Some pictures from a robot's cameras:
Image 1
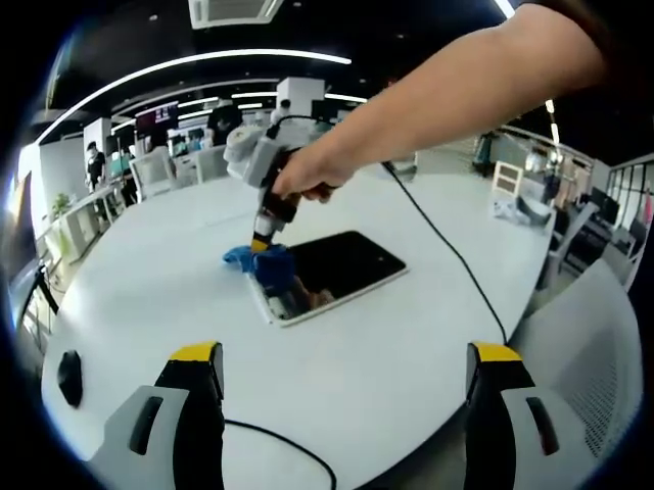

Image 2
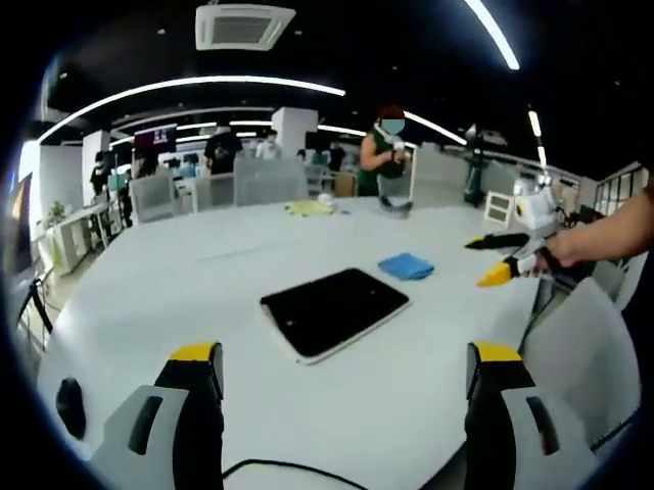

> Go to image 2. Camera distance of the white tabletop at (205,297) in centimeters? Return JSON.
{"answer_cm": 34.5}
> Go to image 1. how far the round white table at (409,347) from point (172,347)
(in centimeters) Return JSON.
{"answer_cm": 29.5}
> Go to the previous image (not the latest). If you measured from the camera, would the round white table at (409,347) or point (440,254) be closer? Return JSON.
{"answer": "round white table at (409,347)"}
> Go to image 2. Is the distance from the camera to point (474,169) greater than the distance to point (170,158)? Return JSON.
{"answer": false}
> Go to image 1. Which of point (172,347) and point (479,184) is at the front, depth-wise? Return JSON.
{"answer": "point (172,347)"}
